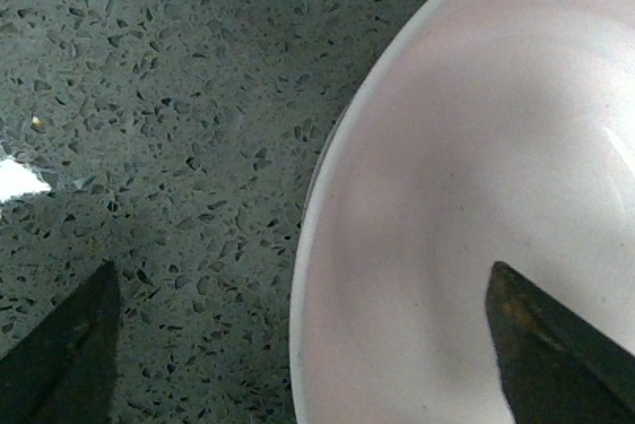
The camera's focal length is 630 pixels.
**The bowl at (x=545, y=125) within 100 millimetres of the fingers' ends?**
Yep.

